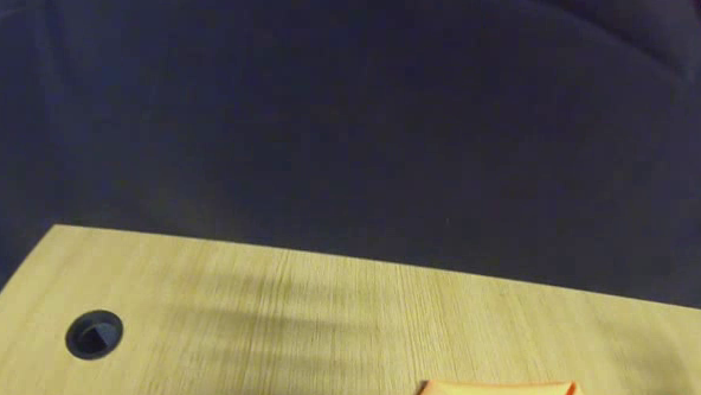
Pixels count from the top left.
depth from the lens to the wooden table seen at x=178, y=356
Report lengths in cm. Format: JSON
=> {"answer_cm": 26}
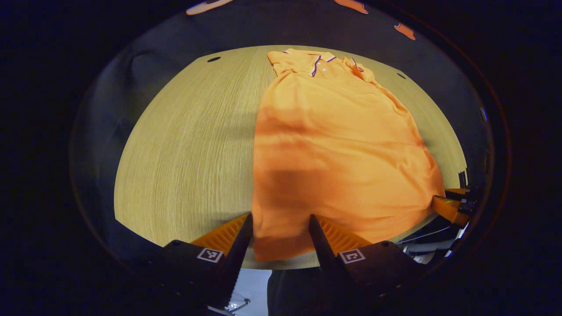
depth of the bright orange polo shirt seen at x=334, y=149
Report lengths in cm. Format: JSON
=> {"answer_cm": 17}
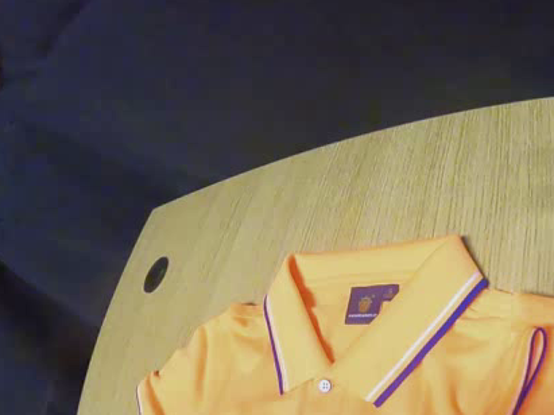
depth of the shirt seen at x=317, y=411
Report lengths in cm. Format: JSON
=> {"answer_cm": 24}
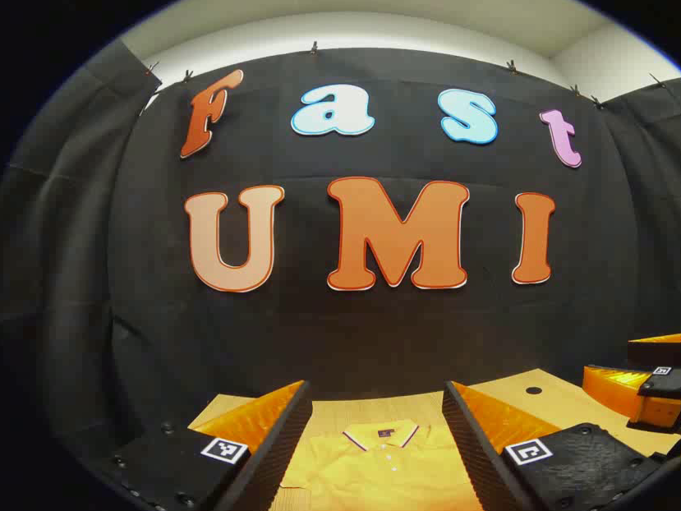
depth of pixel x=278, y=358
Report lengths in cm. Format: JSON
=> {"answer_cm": 71}
